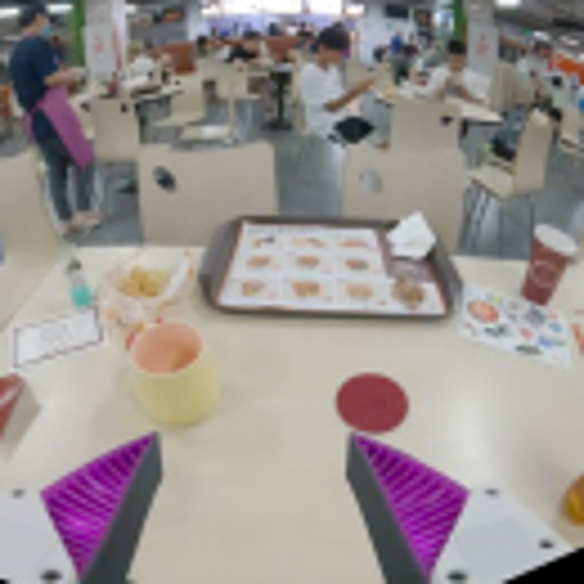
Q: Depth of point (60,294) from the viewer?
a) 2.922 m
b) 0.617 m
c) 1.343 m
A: b
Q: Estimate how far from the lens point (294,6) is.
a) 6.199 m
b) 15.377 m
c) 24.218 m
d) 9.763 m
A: a
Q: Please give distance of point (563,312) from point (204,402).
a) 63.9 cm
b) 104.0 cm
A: a
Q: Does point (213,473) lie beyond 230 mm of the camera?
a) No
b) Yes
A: b
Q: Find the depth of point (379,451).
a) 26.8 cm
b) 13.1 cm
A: b
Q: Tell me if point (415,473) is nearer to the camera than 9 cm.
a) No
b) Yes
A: a
